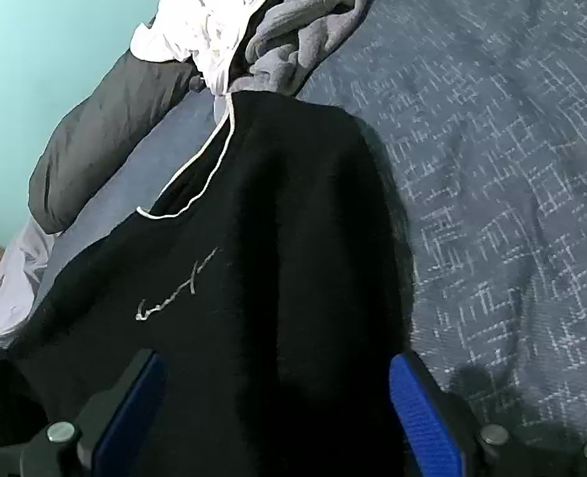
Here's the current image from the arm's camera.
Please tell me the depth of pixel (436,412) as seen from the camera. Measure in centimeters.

About 8.0 cm.

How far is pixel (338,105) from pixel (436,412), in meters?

About 0.250 m.

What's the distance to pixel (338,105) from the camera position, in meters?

About 0.284 m.

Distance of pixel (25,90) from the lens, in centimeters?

About 105.4 cm.

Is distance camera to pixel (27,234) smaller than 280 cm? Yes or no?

Yes.

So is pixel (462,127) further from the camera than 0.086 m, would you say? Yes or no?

Yes.

